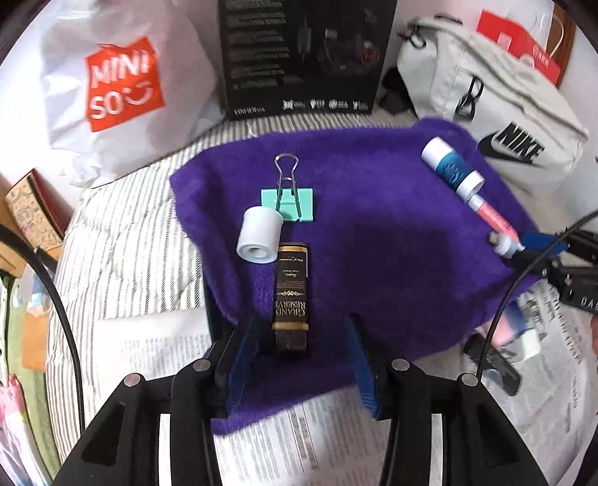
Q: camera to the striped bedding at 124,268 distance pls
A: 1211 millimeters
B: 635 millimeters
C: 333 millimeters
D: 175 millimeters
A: D
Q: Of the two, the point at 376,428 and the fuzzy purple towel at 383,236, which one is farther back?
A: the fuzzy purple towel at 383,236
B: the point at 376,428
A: A
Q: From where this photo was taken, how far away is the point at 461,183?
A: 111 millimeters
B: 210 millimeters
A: B
